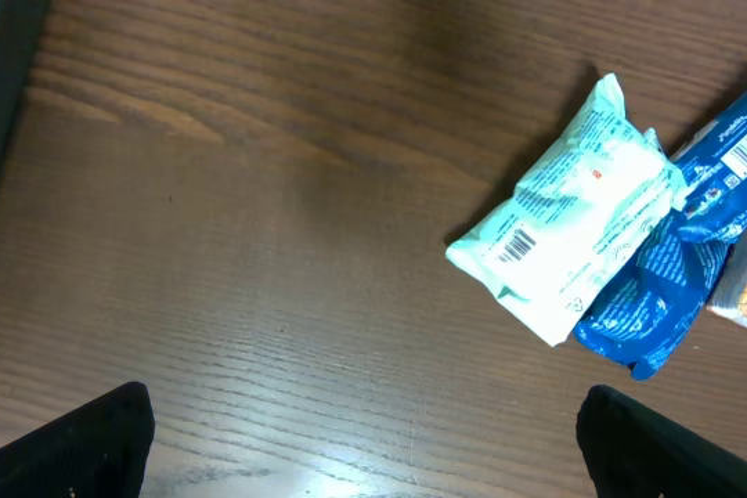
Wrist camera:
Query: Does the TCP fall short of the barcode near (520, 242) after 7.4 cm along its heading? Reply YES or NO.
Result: YES.
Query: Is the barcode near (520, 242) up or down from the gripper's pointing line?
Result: Down.
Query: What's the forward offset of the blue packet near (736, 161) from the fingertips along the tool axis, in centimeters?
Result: Approximately 16.7 cm.
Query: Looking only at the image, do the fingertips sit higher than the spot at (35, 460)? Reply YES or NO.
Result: YES.
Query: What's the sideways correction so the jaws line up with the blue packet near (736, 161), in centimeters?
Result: Right by 20.2 cm.
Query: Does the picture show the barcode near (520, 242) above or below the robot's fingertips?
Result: Above.
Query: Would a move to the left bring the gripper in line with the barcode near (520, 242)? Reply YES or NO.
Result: NO.
